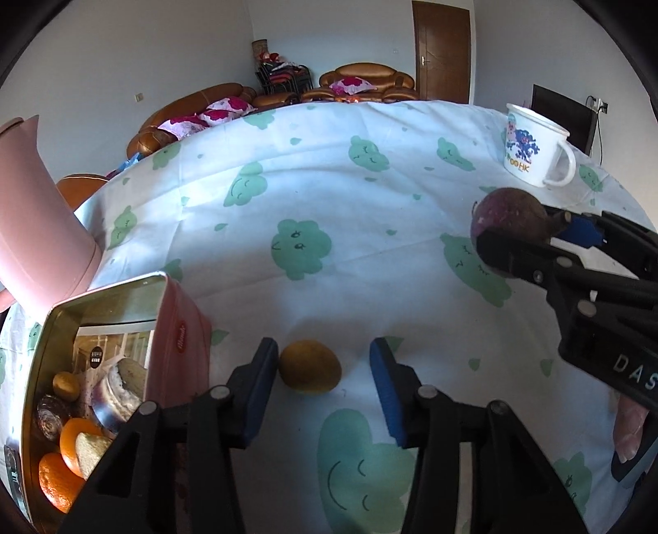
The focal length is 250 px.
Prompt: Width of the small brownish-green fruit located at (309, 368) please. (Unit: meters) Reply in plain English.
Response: It measures about 0.027 metres.

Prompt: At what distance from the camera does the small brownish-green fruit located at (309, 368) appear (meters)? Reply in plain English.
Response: The depth is 0.102 metres.

